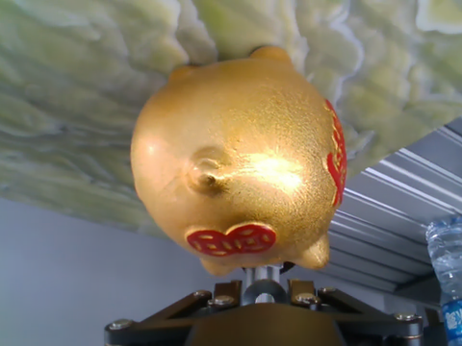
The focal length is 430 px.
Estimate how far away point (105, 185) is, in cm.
43.2
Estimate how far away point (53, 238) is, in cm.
56.9
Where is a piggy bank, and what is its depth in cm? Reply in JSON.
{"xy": [238, 155], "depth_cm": 21.4}
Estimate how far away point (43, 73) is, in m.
0.302
